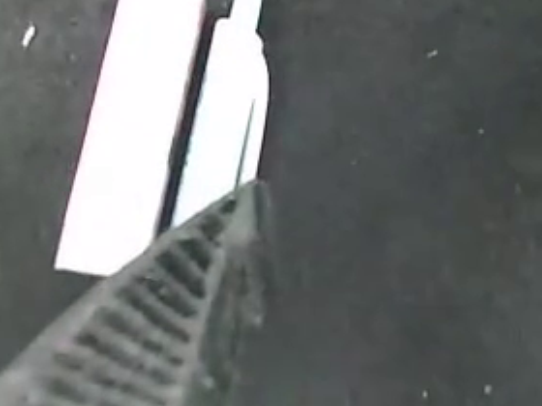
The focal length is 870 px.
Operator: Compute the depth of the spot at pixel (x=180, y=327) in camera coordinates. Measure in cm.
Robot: 10.7
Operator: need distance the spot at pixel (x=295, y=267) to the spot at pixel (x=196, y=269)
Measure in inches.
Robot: 2.5
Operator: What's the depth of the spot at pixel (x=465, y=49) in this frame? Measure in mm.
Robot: 181
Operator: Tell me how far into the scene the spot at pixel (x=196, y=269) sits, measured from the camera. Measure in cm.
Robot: 11.8
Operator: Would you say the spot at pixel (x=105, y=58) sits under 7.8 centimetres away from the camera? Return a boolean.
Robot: False
